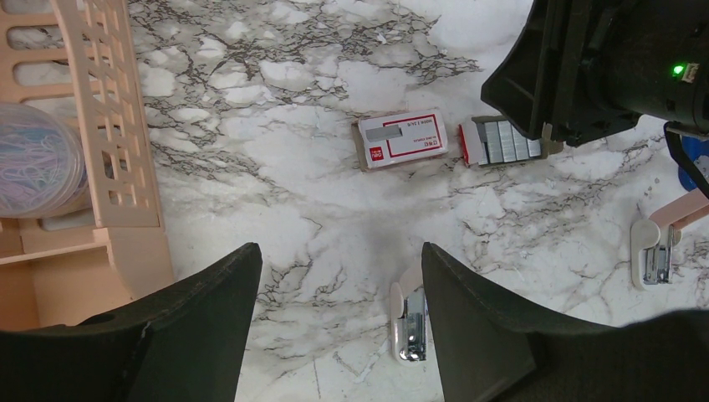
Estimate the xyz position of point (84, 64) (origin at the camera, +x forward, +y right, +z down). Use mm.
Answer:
(172, -131, -67)

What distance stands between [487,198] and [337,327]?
162mm

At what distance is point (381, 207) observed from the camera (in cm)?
28.5

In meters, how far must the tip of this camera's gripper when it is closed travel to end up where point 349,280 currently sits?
0.13

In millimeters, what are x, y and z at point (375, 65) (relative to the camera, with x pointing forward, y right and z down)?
(290, 14, -112)

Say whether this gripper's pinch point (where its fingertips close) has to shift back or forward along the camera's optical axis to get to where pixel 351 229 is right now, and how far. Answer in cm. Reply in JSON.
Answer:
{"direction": "forward", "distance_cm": 13.0}

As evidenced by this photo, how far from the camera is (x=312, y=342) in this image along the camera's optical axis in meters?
0.27

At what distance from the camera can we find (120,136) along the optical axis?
0.681 feet

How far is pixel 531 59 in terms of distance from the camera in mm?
217

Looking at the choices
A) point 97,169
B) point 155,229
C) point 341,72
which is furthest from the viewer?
point 341,72

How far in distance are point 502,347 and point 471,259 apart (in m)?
0.24

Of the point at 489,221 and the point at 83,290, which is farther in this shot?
the point at 489,221

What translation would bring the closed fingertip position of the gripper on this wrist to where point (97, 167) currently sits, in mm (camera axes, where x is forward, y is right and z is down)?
(18, -114, -37)

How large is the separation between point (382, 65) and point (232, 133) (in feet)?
0.43

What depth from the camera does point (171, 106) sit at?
0.26m

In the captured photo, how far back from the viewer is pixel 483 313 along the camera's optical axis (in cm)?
7.8

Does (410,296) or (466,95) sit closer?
(410,296)

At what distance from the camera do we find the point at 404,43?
0.30 m

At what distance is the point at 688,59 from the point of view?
13.6cm

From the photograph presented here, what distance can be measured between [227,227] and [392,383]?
0.568ft

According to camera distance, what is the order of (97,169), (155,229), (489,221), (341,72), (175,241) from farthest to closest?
(489,221)
(341,72)
(175,241)
(155,229)
(97,169)

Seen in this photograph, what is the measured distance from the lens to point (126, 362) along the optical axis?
0.198ft

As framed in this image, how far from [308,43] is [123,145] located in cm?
15.1

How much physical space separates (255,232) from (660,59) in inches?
9.56

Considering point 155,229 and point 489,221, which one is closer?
point 155,229

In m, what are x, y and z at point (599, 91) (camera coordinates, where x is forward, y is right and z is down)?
(0.177, 0.119, -0.056)

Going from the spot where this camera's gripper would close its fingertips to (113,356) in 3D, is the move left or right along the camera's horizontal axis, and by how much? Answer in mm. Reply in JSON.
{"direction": "left", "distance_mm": 32}
